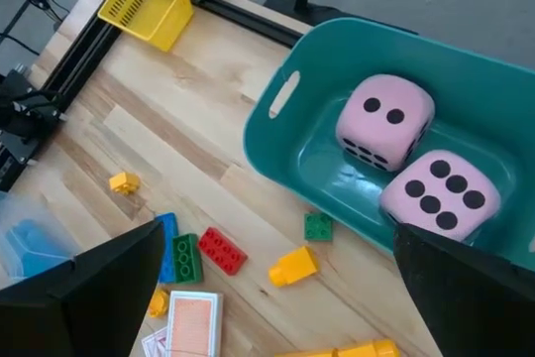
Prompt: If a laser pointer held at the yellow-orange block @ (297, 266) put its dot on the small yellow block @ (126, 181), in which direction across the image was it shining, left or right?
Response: left

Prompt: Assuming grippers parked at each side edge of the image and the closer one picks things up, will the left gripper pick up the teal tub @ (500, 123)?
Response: no

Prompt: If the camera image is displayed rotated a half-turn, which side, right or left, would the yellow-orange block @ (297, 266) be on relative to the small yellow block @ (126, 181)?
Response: left

